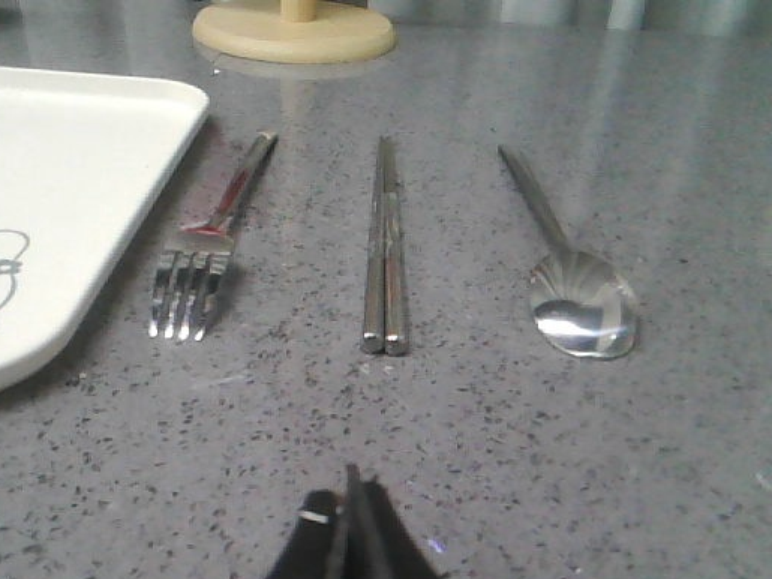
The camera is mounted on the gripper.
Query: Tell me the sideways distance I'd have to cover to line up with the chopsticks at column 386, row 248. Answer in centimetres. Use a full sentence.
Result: Laterally, the chopsticks at column 386, row 248 lies away from the gripper tips by 1.5 cm to the right.
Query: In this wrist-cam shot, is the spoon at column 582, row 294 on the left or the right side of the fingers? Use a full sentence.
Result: From the hand's current position, the spoon at column 582, row 294 is to the right.
